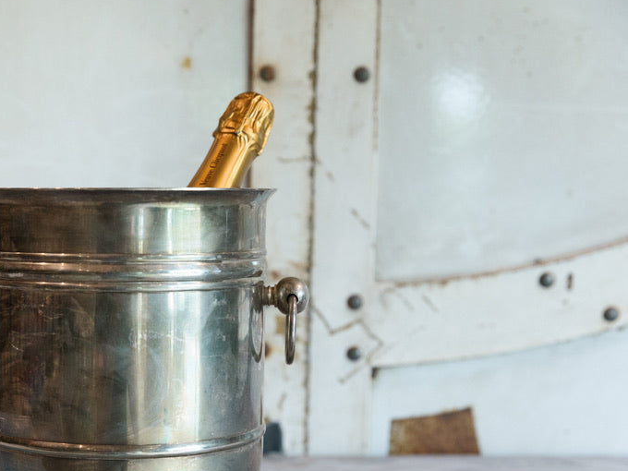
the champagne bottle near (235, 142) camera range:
98.3 centimetres
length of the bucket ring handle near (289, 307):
5.1 centimetres
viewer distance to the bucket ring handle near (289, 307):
93.0 centimetres
